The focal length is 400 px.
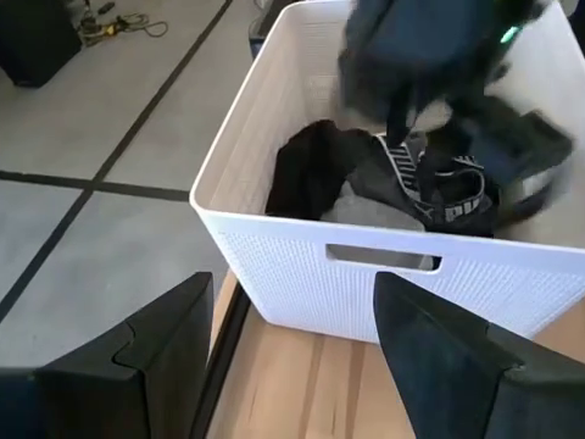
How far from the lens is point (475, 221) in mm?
395

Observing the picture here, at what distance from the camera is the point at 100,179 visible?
6.542ft

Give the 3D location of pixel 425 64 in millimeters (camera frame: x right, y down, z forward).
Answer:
(74, -87, 228)

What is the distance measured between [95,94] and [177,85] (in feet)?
1.945

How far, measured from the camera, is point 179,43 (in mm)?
2905

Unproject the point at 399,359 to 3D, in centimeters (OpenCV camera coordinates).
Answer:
(2.4, 3.2, 9.3)

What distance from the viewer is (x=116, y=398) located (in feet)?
0.154

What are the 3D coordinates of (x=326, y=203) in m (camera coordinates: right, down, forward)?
(0.037, -0.019, 0.454)

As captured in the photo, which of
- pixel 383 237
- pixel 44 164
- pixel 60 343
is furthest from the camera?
pixel 44 164

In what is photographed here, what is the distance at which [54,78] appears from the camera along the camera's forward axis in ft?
9.222

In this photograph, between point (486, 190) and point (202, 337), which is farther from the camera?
point (486, 190)

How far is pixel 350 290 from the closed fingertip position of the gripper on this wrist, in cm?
23.8

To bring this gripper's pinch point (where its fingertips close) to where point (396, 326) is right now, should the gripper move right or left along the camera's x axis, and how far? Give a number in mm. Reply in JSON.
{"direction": "right", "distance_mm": 23}

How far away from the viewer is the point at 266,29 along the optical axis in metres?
1.662

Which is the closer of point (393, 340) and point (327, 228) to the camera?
point (393, 340)

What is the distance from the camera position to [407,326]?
3.48 inches

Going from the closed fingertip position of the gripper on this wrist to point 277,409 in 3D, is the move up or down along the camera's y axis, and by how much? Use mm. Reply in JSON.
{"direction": "down", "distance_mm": 172}

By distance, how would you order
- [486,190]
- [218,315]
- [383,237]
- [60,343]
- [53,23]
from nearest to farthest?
[383,237] < [486,190] < [218,315] < [60,343] < [53,23]

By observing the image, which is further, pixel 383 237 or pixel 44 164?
pixel 44 164

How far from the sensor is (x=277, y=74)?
0.473 meters

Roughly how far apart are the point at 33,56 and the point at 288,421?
10.644ft

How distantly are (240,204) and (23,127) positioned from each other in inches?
106.72

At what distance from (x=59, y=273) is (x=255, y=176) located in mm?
1555

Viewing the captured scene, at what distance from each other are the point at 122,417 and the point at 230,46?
9.869ft

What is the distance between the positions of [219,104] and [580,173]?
2194mm

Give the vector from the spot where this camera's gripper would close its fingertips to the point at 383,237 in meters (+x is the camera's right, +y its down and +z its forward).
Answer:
(0.058, -0.008, 0.156)

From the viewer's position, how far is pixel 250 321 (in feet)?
1.515
